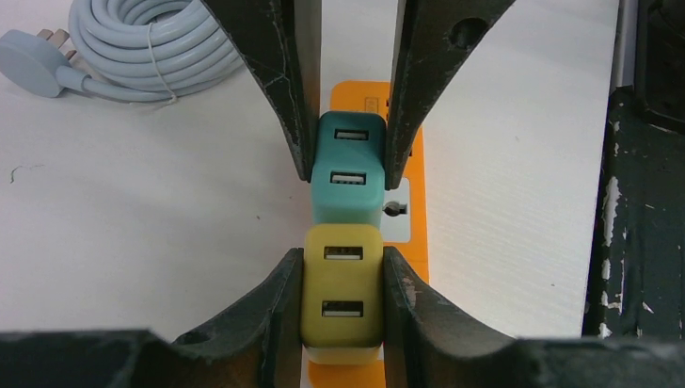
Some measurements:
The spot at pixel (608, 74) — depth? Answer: 28.0 cm
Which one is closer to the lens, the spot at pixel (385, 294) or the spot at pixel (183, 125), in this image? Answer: the spot at pixel (385, 294)
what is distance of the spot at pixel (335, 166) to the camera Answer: 14.2 cm
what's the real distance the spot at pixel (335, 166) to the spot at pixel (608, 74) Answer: 24.4 cm
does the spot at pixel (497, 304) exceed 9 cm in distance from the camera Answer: yes
